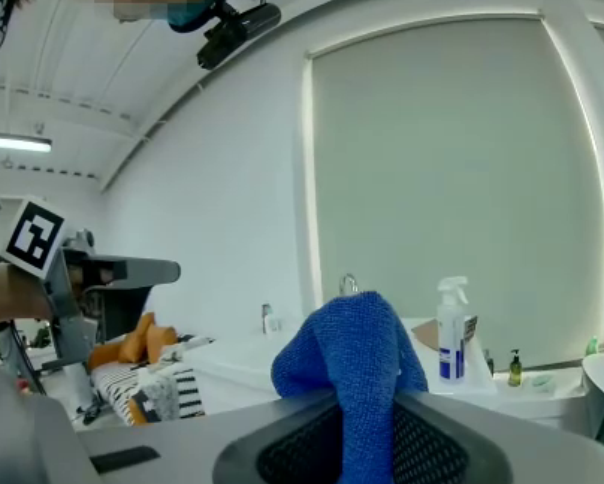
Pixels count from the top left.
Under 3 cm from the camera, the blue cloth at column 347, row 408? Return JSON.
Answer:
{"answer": false}
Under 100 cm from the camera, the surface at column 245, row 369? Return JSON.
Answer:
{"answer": true}
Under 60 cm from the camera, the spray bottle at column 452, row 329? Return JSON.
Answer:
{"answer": true}
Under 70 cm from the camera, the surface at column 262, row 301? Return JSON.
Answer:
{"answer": false}
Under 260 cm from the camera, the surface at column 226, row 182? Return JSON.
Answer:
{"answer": true}
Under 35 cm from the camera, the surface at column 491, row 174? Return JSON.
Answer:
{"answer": false}
